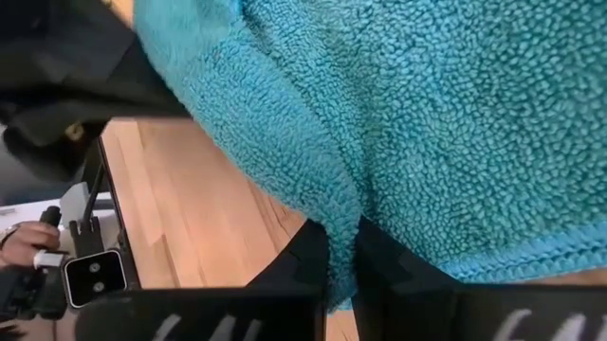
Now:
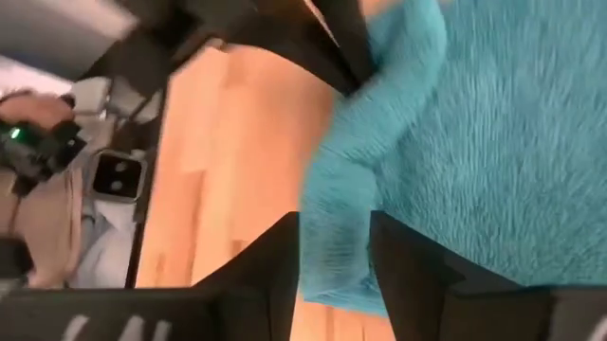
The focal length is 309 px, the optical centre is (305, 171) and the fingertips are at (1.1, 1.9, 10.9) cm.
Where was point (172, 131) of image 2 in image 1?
[127, 208]
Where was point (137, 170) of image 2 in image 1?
[115, 258]
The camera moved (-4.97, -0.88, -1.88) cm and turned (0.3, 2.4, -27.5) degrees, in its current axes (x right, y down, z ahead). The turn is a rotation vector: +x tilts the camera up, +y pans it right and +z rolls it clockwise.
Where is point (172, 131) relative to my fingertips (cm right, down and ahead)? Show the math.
In image 1: (127, 208)
Lens distortion: small
Without the rotation = (127, 208) rotated by (-0.3, -2.4, 27.5) degrees = (113, 119)
Shift in x = 113 - 172 = -59 px
Pixels from centre = 113 - 305 = -192 px
Depth = (focal length * move right - pixels from centre * move ahead) / shift = (309 * (-4.97) - (-192) * (-1.88)) / (-59) = (-1535.73 - 360.96) / (-59) = -1896.69 / (-59) = 32.1 cm
Right of the camera: about -14.0 cm
Down from the camera: about -4.3 cm
Offset = (right, down, depth) - fingertips = (-14.0, -4.3, 32.1) - (1.1, 1.9, 10.9) = (-15.1, -6.2, 21.2) cm
Between the fingers? no
